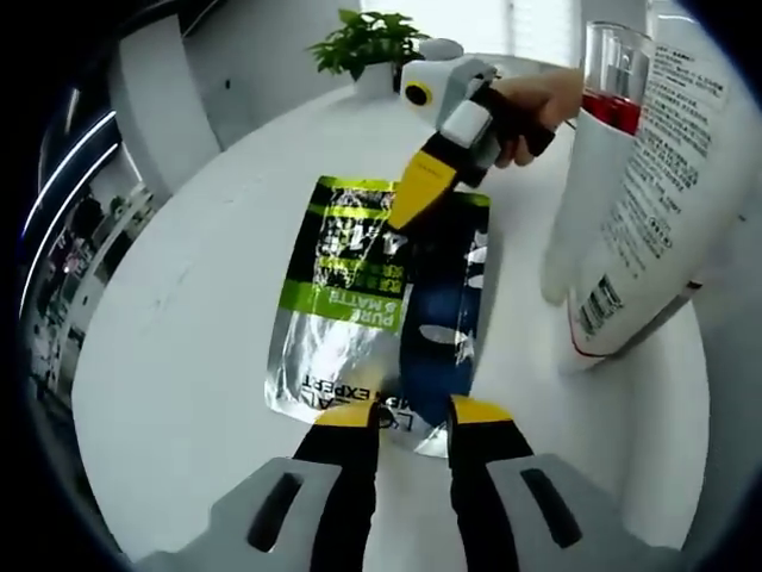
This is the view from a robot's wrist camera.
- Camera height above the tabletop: 0.14 m.
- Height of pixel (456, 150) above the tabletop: 0.08 m.
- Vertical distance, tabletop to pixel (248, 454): 0.00 m.
